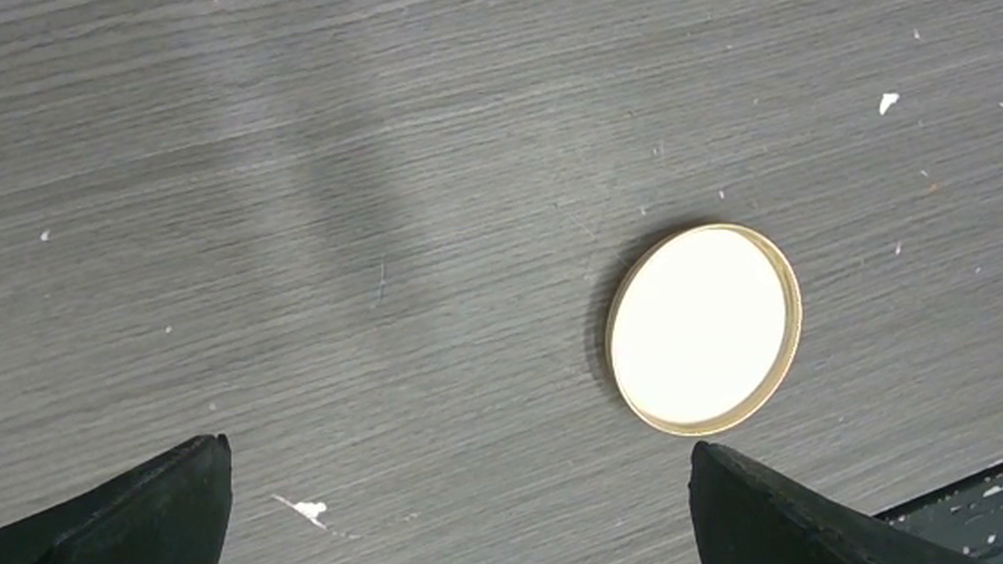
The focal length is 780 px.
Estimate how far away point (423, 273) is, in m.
0.276
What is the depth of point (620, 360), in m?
0.307
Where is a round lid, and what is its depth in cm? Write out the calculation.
Location: (703, 337)
Edges: (628, 404), (780, 252)
Size in the image = sqrt((780 - 628)^2 + (404 - 252)^2) = 215 px
Real size: about 8.6 cm
Depth = focal length * real size / size in the image = 780 * 8.6 / 215 = 31.2 cm
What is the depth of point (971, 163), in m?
0.336
